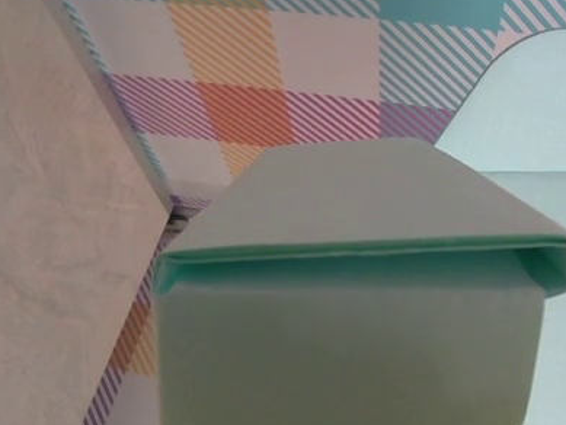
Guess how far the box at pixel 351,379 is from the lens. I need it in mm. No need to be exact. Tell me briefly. 59 millimeters.
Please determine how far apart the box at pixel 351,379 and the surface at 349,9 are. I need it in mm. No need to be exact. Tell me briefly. ~419 millimeters
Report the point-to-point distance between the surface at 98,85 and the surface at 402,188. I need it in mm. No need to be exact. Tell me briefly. Close to 532 millimeters.
